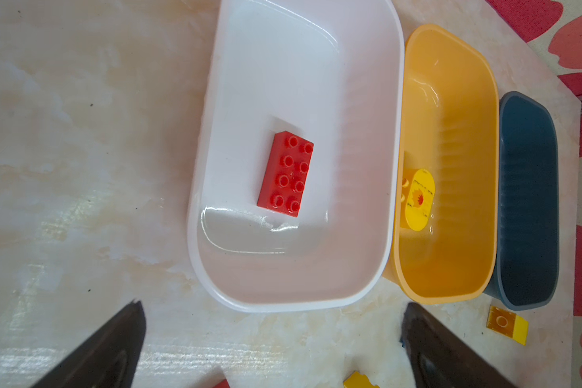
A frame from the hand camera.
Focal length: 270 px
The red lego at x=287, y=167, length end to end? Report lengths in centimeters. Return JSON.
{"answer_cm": 6.2}
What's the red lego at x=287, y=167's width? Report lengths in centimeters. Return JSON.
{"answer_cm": 3.6}
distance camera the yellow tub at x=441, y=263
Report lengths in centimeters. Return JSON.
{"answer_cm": 31.6}
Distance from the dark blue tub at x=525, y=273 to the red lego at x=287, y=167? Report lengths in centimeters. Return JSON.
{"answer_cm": 41.0}
